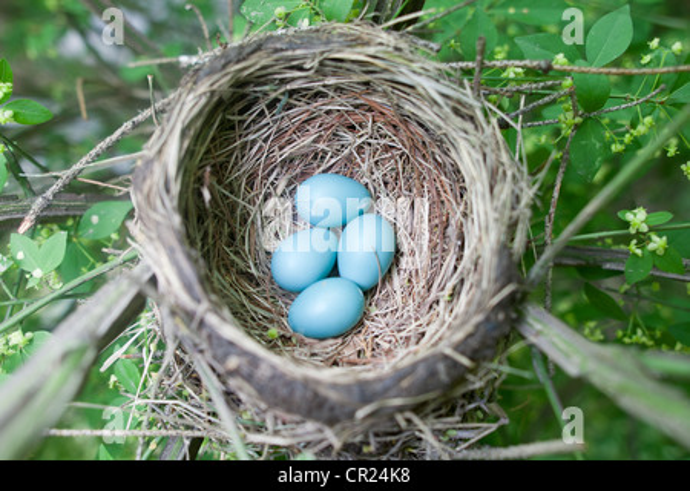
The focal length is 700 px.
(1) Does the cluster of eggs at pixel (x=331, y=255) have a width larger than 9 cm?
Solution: no
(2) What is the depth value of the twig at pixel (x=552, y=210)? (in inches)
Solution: 9.2 in
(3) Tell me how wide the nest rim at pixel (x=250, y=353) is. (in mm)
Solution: 115 mm
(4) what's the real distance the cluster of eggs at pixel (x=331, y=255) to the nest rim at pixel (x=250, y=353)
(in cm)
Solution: 8.6 cm
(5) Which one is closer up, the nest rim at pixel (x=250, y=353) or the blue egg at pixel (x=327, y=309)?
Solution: the nest rim
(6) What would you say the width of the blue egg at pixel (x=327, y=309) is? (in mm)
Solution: 21 mm
